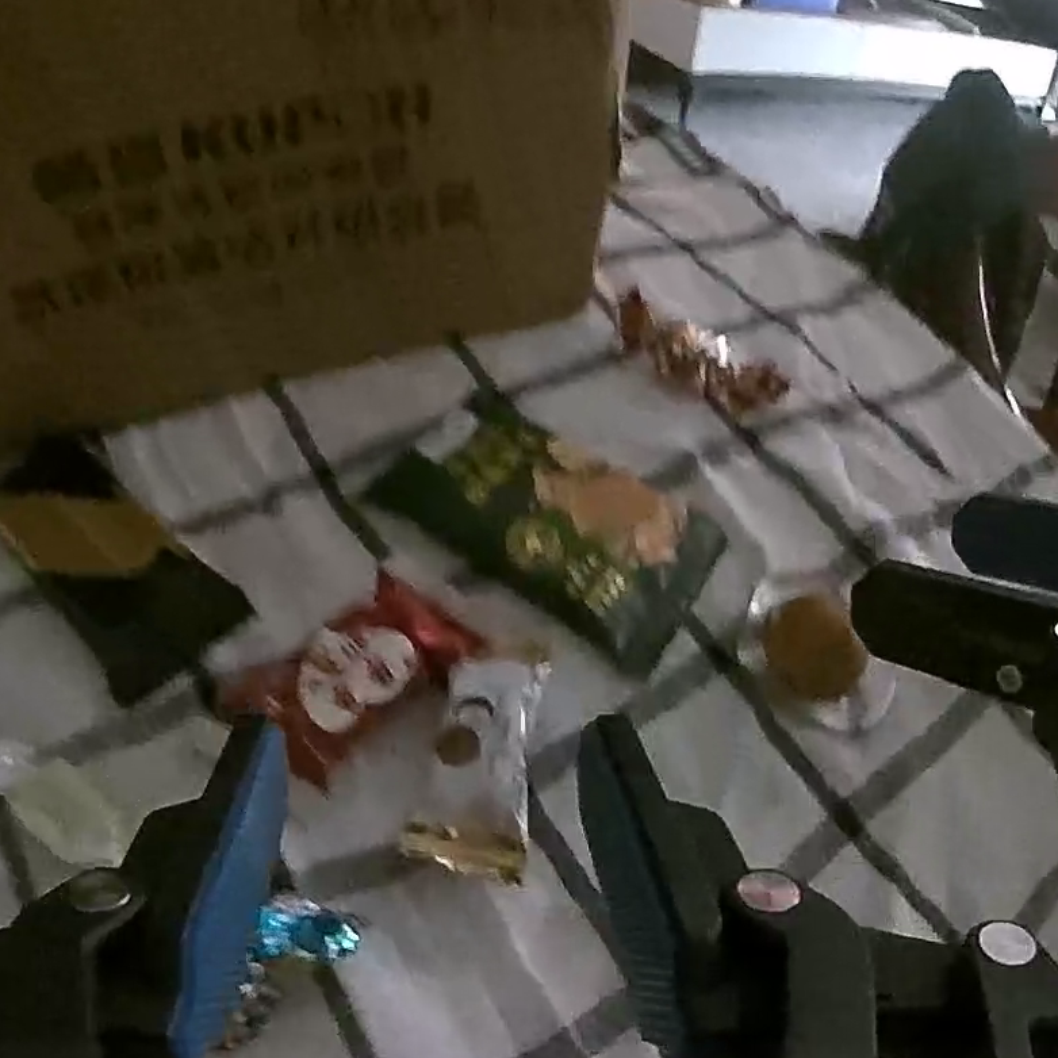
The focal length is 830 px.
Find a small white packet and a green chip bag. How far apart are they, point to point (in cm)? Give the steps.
Small white packet: at (490, 729), depth: about 17.3 cm
Green chip bag: at (551, 533), depth: about 20.5 cm
Gap across the image: about 4.5 cm
Depth gap = 20.5 - 17.3 = 3.2 cm
Total distance = sqrt(gap across the image^2 + depth gap^2) = sqrt(4.5^2 + 3.2^2) = 5.5 cm
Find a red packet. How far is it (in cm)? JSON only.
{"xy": [368, 675], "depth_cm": 17.2}
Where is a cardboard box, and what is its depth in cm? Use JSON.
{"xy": [199, 148], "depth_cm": 18.4}
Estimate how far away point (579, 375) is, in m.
0.26
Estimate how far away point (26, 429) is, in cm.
23.0
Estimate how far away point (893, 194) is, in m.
0.39
